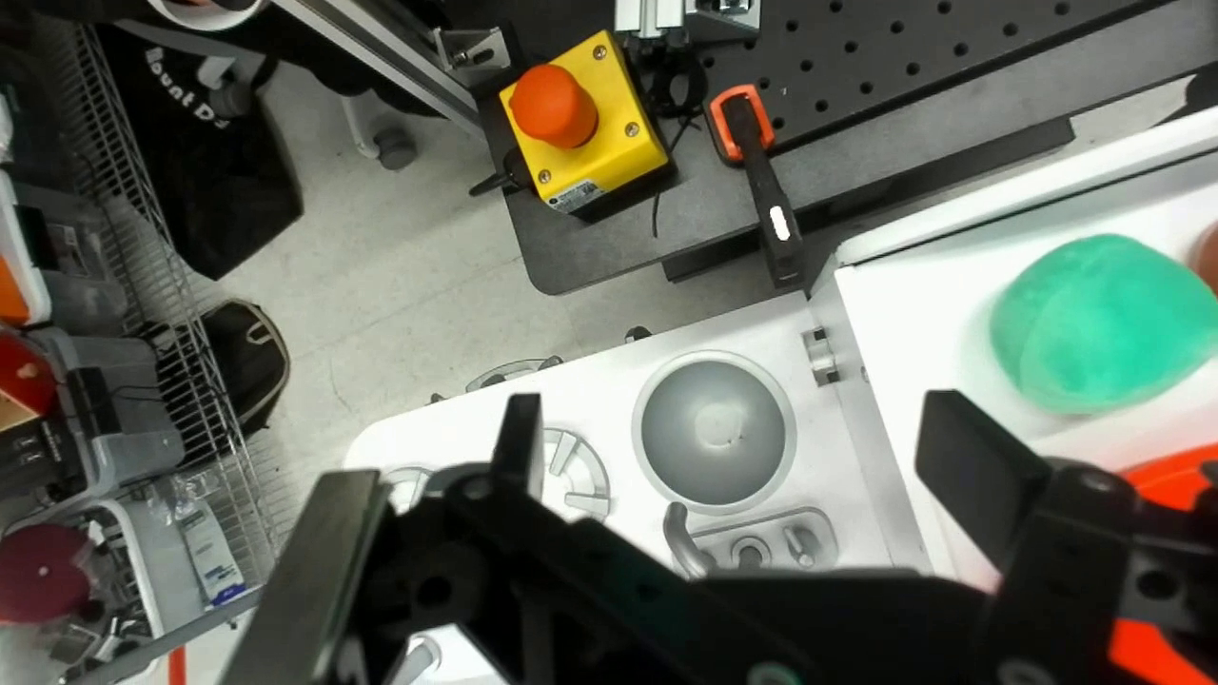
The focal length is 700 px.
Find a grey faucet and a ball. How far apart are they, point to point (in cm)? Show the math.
Grey faucet: at (681, 542), depth ≈ 56.2 cm
Ball: at (1103, 323), depth ≈ 23.2 cm
Difference across the image ≈ 19.8 cm
Depth difference = 56.2 - 23.2 = 33.0 cm
Total distance = sqrt(difference across the image^2 + depth difference^2) = sqrt(19.8^2 + 33.0^2) = 38.5 cm
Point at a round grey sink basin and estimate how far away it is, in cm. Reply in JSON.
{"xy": [715, 433], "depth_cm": 73.6}
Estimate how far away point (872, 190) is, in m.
0.42
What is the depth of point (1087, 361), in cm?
23.5
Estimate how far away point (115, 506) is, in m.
1.15
